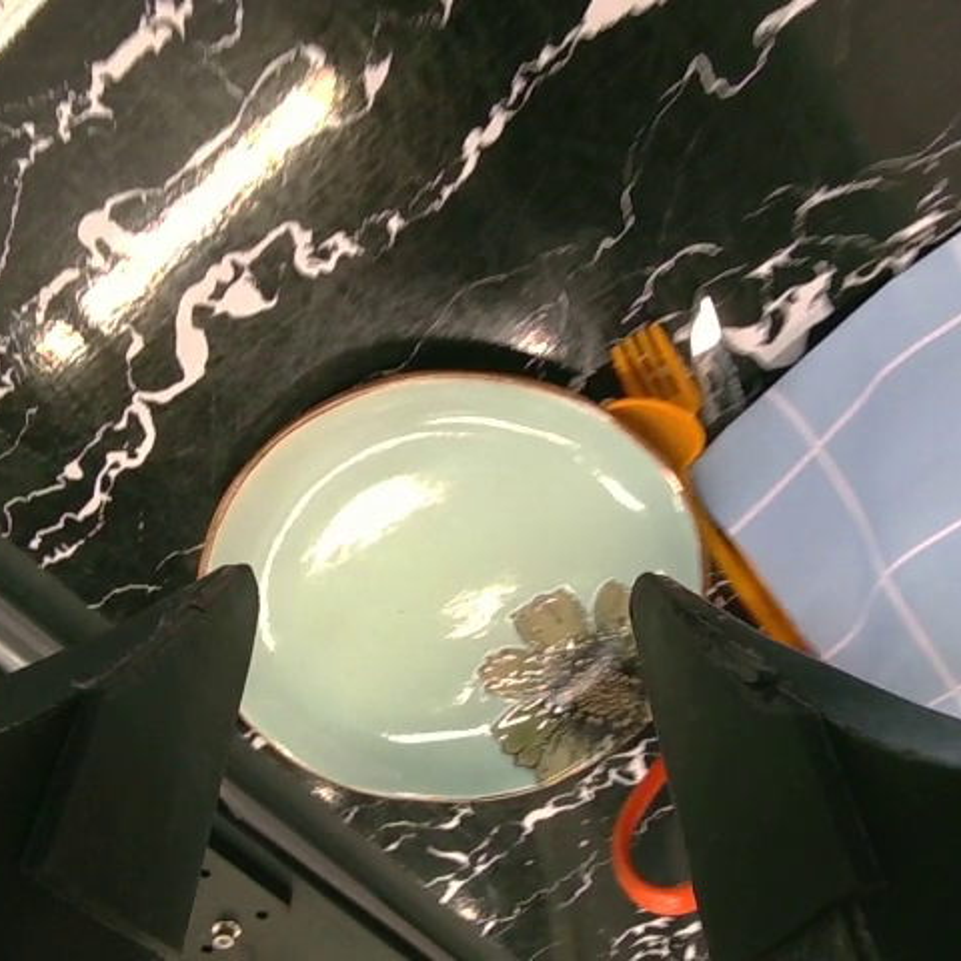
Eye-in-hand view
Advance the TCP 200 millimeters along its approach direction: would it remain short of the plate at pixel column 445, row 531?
no
